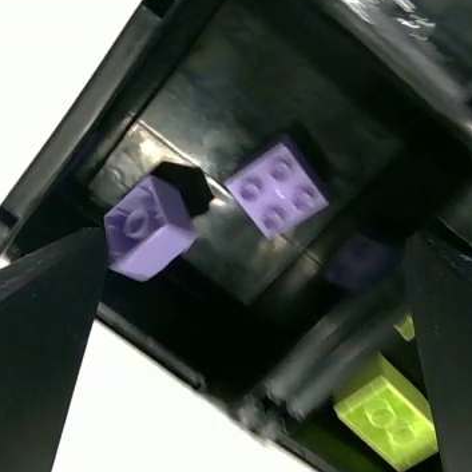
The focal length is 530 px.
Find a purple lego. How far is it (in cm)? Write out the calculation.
Position in the image: (276, 187)
Opposite edges: (246, 213), (307, 170)
Span in the image = √((307 − 246)² + (213 − 170)²) = 75 px
Physical span ≈ 3.2 cm
Depth = focal length × physical span ÷ span in the image = 530 × 3.2 ÷ 75 = 22.6 cm
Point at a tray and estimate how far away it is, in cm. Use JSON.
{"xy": [100, 107], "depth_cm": 15.7}
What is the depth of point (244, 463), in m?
0.30
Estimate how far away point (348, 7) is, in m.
0.14
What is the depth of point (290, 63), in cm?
22.5
